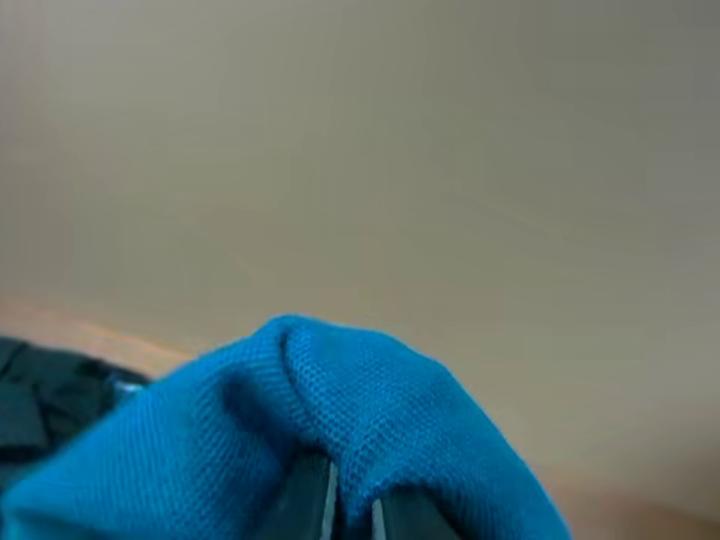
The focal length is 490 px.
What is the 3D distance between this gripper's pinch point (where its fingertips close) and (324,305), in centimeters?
59.9

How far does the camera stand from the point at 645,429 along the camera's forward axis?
30.53 inches

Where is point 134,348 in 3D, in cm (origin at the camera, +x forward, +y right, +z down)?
(75.3, -35.1, 12.2)

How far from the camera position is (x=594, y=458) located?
0.826 metres

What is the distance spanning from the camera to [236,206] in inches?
24.21

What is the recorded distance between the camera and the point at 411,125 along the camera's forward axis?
0.536m

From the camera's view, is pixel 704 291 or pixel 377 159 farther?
pixel 704 291

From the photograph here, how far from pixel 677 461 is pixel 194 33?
95.6 cm

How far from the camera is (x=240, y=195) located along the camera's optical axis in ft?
1.989

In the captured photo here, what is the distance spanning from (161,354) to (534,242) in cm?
57.6

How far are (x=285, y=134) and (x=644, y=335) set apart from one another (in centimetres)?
54.8

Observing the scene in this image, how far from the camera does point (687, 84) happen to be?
0.483 m

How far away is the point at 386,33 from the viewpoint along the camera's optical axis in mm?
487

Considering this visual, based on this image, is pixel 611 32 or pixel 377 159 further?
pixel 377 159

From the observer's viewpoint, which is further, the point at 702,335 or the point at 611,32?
the point at 702,335

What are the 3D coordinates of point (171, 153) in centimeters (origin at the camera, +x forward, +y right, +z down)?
(58.4, -22.7, -14.0)

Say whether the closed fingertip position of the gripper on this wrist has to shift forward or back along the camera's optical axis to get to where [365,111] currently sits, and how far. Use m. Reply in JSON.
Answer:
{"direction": "forward", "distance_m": 0.437}

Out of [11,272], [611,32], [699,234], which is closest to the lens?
[611,32]

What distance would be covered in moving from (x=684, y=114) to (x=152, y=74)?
0.568 meters

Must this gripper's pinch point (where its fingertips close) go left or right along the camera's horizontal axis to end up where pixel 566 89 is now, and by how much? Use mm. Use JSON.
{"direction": "right", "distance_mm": 212}

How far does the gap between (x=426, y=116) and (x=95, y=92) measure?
1.236ft

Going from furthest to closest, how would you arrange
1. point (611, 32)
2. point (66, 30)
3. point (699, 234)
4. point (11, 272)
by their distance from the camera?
point (11, 272) > point (699, 234) > point (66, 30) > point (611, 32)

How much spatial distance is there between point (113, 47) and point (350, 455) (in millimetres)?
583

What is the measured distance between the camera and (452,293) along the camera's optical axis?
658 millimetres

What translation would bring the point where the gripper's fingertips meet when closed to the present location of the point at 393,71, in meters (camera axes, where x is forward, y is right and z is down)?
(0.410, 0.036, -0.240)

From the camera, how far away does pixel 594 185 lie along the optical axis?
552mm

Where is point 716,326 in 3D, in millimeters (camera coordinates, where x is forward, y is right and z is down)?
(648, 478, 75)
